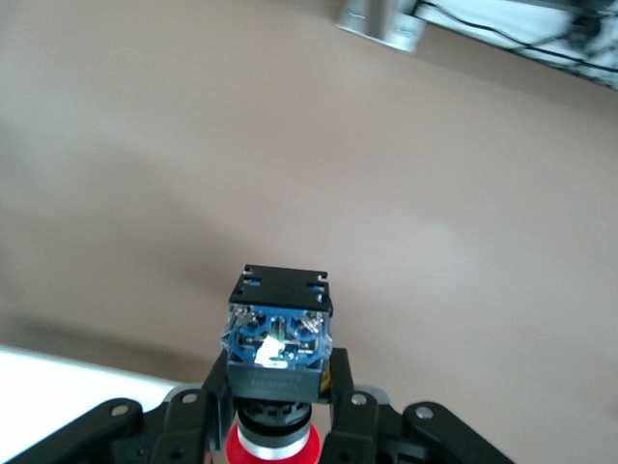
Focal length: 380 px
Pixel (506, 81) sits 40.3 centimetres from the camera.
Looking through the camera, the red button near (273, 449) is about 14.3 centimetres away.
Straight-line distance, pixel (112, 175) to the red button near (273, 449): 40.6 centimetres.
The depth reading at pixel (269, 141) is 42.5 centimetres.
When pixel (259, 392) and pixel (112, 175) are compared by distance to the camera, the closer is pixel (259, 392).
